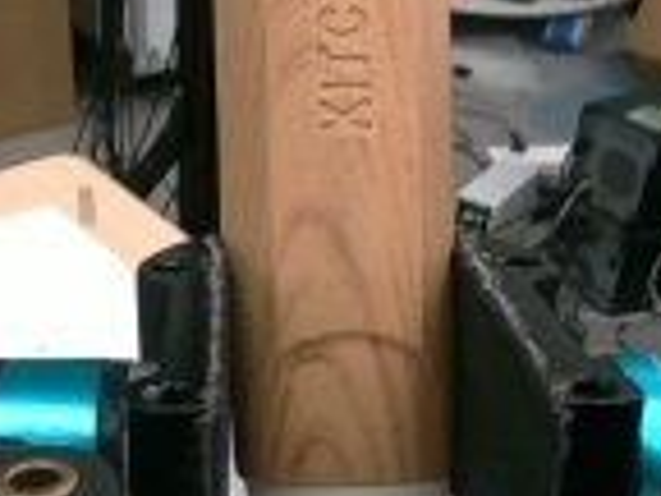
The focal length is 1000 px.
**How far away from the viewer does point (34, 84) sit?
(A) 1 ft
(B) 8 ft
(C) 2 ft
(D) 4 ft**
B

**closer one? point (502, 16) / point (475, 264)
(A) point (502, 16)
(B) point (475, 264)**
B

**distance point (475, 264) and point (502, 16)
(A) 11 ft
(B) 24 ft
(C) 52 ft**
A

